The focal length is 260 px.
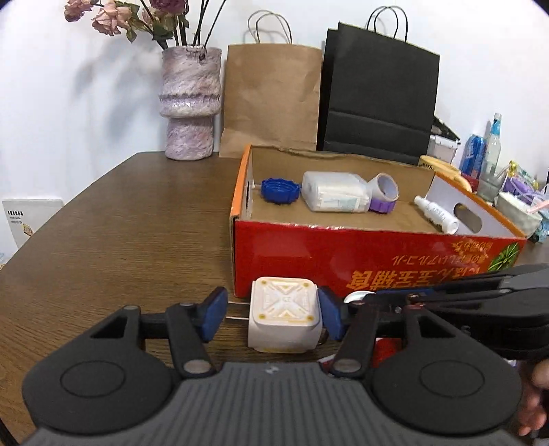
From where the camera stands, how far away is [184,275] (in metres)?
0.21

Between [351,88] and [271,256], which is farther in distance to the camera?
[351,88]

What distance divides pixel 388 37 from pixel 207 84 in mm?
388

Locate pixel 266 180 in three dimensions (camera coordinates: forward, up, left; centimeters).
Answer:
(35.0, 6.6, 0.9)

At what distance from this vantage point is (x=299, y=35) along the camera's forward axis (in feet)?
1.51

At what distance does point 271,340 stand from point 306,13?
63.5 cm

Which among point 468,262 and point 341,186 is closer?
point 468,262

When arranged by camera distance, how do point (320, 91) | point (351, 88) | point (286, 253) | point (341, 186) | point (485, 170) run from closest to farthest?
point (286, 253)
point (341, 186)
point (351, 88)
point (320, 91)
point (485, 170)

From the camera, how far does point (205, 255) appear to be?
23.7 centimetres

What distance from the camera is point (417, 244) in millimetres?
172

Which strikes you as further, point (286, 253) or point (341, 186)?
point (341, 186)

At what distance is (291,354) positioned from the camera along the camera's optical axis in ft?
0.49

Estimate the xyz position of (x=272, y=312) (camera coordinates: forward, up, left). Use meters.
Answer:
(0.138, -0.047, 0.000)

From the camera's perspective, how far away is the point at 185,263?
8.77 inches

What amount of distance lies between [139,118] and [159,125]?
63 millimetres

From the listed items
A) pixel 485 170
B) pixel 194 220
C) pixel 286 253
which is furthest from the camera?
pixel 485 170

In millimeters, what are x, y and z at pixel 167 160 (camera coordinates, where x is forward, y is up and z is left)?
(497, 145, 224)

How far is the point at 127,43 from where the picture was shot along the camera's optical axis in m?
0.43

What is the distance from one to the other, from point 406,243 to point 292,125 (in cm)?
40.2

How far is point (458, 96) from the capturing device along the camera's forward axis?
1.712ft

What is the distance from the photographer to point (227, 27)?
1.455ft

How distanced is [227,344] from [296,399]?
0.394 ft

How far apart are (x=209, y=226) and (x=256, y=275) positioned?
126mm
